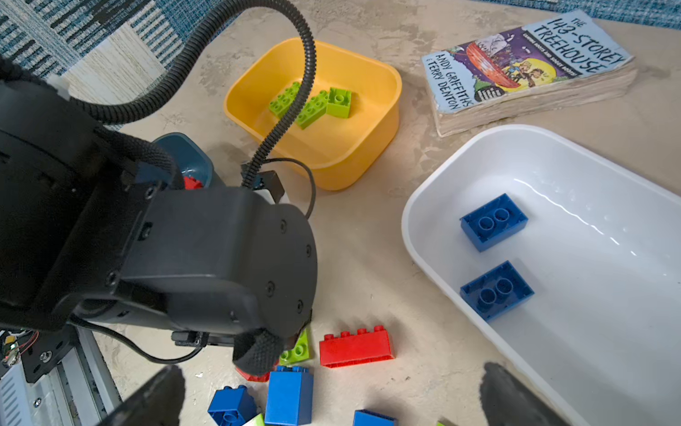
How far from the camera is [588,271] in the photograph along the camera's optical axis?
280 millimetres

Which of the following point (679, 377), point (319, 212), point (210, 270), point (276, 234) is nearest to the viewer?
point (210, 270)

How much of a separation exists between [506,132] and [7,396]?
0.668 m

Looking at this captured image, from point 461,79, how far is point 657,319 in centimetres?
29.1

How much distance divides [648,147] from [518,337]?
227mm

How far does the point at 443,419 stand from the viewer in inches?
10.26

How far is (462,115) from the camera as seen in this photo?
14.31 inches

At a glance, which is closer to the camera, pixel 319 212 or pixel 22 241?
pixel 22 241

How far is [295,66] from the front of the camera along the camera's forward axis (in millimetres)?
501

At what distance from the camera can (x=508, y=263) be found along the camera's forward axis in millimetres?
283

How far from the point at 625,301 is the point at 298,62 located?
487 mm

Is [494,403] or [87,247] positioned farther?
[87,247]

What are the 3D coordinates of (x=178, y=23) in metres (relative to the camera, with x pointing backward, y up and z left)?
(-0.684, 0.401, 0.369)

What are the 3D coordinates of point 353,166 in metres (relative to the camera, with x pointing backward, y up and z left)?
(-0.367, 0.052, -0.015)

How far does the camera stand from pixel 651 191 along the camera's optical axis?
23.5 centimetres

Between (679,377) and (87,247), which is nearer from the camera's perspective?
(87,247)

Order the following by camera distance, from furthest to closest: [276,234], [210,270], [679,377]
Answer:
[679,377] > [276,234] > [210,270]

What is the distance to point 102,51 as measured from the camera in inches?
23.91

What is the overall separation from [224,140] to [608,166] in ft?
1.625

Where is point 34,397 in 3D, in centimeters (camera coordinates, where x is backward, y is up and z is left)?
(-37.4, -21.7, 38.7)

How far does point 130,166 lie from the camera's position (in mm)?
152

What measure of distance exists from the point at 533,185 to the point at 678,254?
4.49 inches

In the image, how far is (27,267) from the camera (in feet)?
0.362
